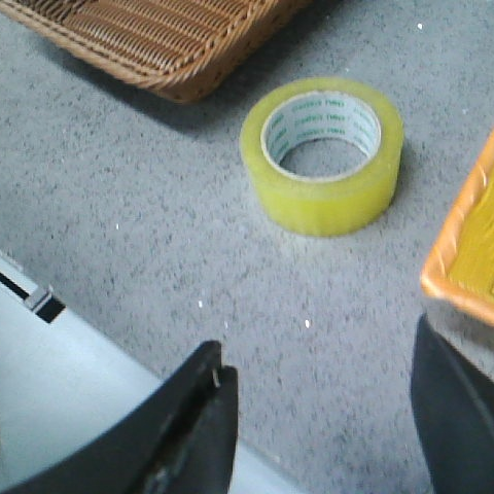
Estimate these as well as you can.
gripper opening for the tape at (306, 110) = 4.1 inches.
